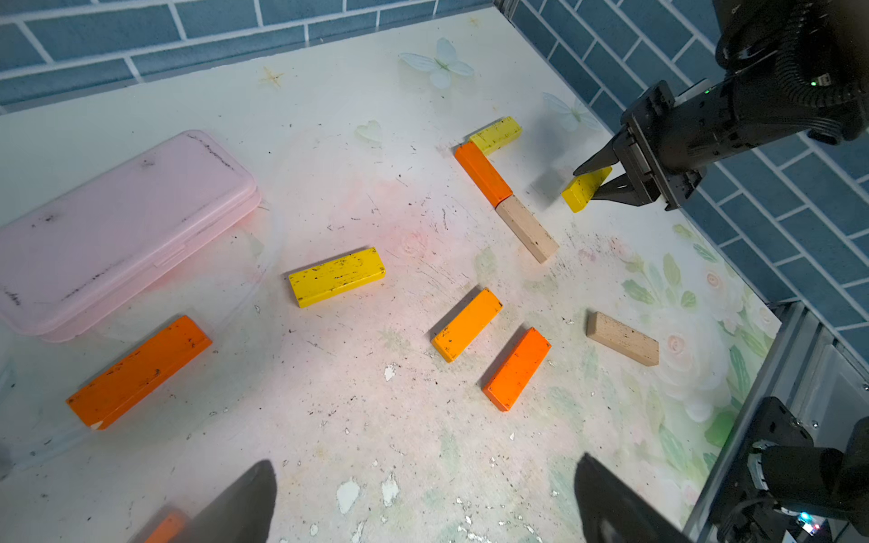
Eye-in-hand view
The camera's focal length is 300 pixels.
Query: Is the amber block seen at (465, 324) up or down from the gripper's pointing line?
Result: You'd move down.
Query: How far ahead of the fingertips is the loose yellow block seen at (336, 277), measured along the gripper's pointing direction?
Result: 207mm forward.
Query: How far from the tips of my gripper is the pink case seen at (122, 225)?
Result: Distance is 308mm.
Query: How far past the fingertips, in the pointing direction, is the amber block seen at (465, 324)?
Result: Close to 202mm.
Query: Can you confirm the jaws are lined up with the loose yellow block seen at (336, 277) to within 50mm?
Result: Nope.
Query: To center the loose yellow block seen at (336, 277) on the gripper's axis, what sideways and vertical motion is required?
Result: You'd move 86mm left and 37mm down.
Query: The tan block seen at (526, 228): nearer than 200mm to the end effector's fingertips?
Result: Nope.
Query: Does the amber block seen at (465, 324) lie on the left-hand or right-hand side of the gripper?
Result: Should be right.
